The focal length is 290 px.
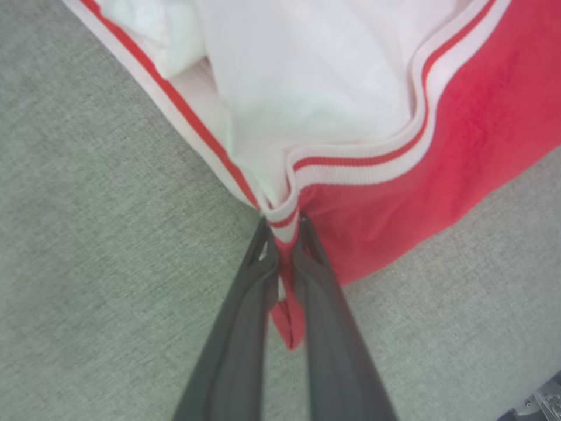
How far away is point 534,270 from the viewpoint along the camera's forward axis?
124mm

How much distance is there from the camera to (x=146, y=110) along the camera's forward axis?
0.105 meters

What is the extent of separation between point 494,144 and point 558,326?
4.27 inches

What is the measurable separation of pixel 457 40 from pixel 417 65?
0.019 meters

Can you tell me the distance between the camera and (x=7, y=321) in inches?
4.54

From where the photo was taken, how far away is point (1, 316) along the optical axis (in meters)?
0.115

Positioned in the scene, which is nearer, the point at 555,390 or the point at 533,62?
the point at 533,62

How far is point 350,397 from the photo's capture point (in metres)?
0.052

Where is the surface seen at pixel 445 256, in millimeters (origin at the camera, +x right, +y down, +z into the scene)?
(71, 20, 118)

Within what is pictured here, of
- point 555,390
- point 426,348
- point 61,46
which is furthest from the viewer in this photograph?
point 555,390

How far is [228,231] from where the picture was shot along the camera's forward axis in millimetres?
112

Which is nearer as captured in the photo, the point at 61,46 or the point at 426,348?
the point at 61,46

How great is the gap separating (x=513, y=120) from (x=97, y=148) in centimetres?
16.3

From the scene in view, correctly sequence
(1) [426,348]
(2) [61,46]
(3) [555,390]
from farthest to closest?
(3) [555,390], (1) [426,348], (2) [61,46]

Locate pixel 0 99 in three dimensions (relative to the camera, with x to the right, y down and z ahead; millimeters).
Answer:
(-102, -40, 104)

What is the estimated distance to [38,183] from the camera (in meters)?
0.108

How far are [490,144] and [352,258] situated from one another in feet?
0.241

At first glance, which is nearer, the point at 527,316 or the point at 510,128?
the point at 510,128

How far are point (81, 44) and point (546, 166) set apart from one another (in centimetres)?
19.1

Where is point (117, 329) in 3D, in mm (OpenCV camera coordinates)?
(-64, 47, 117)

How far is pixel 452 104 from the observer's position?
10.7 centimetres

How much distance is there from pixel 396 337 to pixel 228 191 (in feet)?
0.317

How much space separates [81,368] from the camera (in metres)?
0.119
